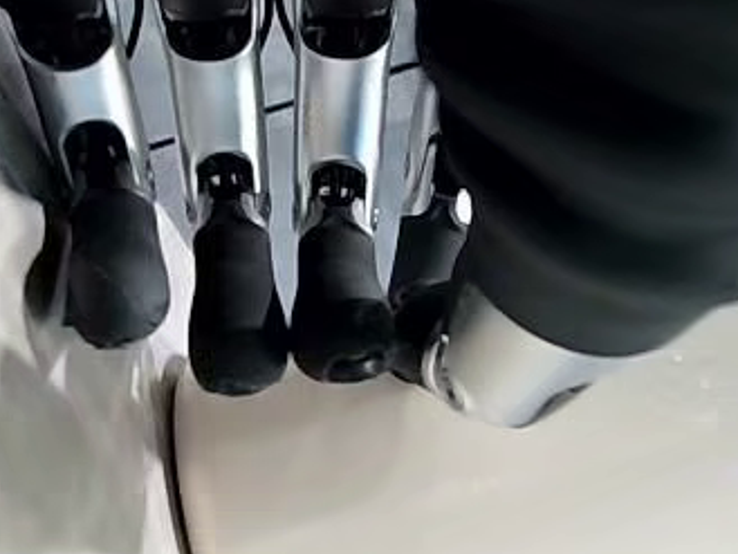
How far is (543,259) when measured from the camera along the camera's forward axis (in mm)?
78

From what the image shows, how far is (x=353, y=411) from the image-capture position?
5.54 inches

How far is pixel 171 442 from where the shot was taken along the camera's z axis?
0.484ft

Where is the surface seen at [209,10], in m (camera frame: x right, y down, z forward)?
(-0.027, -0.046, 0.118)

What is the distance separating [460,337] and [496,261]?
0.85 inches

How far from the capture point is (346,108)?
129mm

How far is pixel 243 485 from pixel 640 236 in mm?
99

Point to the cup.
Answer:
(579, 537)

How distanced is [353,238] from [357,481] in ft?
0.16

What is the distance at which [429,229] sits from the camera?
5.49 inches

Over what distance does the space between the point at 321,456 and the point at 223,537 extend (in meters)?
0.03

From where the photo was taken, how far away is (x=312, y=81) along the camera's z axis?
12.7cm

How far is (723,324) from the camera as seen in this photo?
13.5 cm

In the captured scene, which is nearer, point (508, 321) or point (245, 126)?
point (508, 321)

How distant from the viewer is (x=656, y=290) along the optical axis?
74 mm

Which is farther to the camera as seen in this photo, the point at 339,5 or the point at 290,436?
the point at 290,436

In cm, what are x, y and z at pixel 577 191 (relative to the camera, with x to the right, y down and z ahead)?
(1.9, -0.8, 6.8)

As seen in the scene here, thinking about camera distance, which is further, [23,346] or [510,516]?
[510,516]
